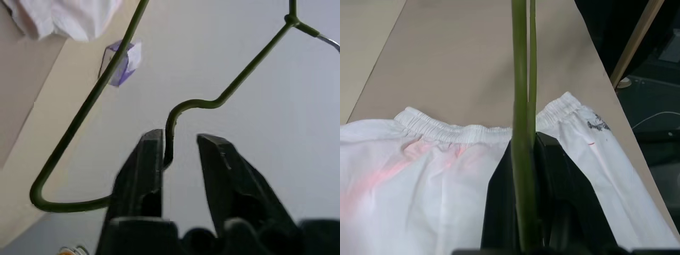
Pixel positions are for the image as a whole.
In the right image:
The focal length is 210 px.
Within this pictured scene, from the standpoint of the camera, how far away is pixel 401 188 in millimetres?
206

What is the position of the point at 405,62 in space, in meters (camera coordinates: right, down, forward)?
(-0.171, -0.107, 0.341)

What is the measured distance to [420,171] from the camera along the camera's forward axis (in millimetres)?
212

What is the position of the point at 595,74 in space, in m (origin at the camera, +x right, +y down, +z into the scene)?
(0.135, -0.084, 0.327)

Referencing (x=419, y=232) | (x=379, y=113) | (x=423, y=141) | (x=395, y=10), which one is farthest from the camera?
(x=395, y=10)

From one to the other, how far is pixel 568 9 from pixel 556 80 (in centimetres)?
22.3

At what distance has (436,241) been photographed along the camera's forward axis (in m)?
0.188

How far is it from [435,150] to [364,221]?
9.1 centimetres

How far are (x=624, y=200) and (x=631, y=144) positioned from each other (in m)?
0.083

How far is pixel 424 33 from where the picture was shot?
0.389 m

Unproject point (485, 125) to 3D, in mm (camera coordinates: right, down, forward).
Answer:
(-31, -3, 270)

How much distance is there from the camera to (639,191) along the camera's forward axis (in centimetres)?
20.3

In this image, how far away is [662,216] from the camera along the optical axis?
0.200 m

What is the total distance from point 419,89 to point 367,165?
135mm

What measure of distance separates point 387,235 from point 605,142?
231mm

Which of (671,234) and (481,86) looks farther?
(481,86)

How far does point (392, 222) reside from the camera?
19.4 cm

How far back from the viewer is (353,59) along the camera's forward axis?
0.346 m

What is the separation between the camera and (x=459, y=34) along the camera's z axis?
15.22 inches

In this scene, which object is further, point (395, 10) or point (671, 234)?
point (395, 10)

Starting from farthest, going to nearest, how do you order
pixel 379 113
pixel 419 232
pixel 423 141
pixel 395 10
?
pixel 395 10 → pixel 379 113 → pixel 423 141 → pixel 419 232

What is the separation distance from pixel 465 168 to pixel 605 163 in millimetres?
145
